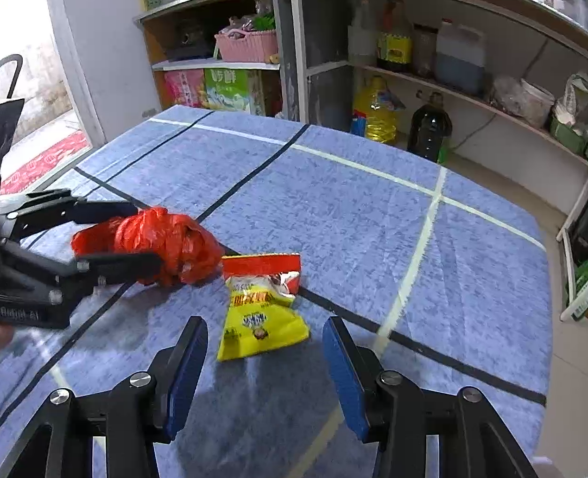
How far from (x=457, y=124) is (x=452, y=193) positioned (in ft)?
2.808

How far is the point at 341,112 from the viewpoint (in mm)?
995

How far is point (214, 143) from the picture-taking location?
1.060 feet

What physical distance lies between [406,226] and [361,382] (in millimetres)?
168

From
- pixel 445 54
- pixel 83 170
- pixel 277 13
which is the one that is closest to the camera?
pixel 83 170

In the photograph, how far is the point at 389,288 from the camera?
180 mm

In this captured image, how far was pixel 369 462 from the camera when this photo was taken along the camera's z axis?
10.7 centimetres

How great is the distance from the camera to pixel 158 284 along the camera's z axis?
179 millimetres

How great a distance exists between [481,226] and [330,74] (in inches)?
31.33

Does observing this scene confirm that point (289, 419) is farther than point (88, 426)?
Yes

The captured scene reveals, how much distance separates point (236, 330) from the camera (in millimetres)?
149

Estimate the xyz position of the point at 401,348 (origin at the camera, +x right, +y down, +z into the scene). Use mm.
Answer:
(64, 63, 150)

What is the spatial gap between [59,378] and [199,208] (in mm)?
181

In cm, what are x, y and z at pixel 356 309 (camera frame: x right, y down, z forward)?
(3.9, 4.3, 17.0)

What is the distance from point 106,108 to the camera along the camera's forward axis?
89.5 centimetres

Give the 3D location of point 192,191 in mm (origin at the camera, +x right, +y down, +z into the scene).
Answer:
(-95, -46, 258)

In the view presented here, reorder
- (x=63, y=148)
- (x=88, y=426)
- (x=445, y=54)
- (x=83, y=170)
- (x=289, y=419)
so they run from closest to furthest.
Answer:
(x=88, y=426) → (x=289, y=419) → (x=83, y=170) → (x=445, y=54) → (x=63, y=148)

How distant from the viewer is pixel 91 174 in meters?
0.301

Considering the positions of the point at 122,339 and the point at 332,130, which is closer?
the point at 122,339

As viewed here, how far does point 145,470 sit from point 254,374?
108mm

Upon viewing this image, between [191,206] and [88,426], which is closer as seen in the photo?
[88,426]

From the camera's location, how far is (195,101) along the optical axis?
1.035 m

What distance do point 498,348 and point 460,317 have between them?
0.121 feet
